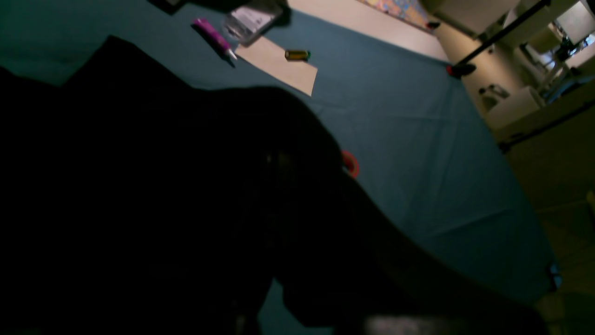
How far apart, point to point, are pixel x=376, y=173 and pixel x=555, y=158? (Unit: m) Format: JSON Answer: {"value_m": 1.564}
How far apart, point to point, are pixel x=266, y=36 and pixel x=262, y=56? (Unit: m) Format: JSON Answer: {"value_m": 0.049}
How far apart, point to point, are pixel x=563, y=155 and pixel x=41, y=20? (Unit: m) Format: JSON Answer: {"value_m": 1.971}
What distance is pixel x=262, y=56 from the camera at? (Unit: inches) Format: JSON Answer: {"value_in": 15.5}
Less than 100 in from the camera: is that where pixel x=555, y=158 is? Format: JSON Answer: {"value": true}
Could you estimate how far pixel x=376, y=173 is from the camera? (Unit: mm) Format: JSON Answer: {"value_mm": 413}
